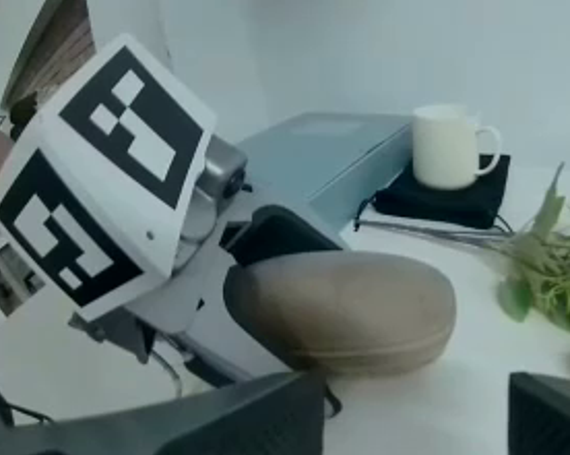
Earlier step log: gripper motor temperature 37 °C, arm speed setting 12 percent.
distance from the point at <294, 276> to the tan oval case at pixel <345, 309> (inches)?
1.6
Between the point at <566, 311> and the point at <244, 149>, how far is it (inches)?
17.0
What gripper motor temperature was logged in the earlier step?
The logged gripper motor temperature was 37 °C.
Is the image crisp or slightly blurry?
Slightly blurry
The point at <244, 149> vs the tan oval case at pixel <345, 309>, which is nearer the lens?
tan oval case at pixel <345, 309>
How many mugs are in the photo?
One mug
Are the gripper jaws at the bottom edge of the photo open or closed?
The gripper is open.
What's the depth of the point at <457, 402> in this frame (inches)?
6.0
